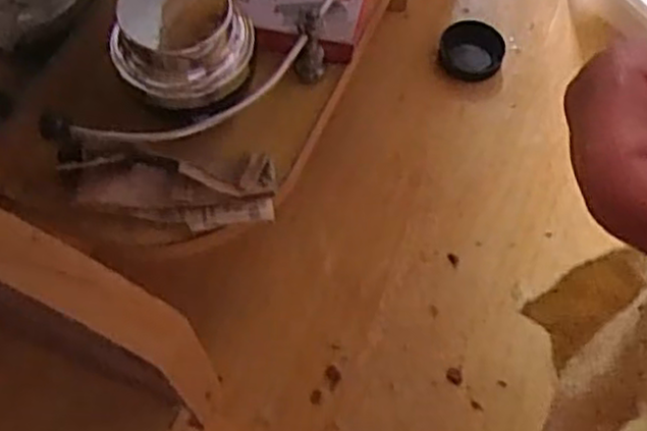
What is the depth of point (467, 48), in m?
0.459
